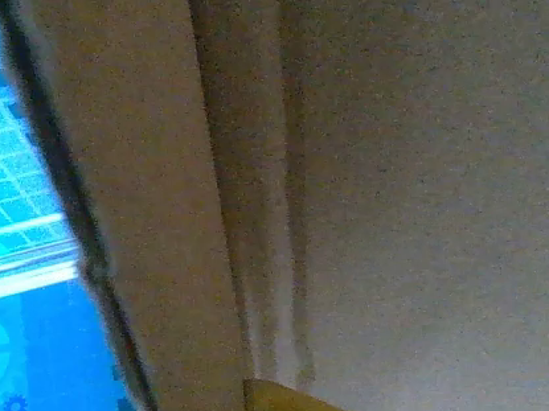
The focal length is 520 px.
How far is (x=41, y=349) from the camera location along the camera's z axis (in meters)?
0.645

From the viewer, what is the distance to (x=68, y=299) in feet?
2.230

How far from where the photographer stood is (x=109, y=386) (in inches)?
24.66

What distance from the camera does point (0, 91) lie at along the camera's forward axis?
44.4 cm

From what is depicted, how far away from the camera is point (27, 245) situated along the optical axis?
2.185 ft

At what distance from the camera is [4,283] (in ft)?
2.187

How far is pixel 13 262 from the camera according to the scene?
669mm
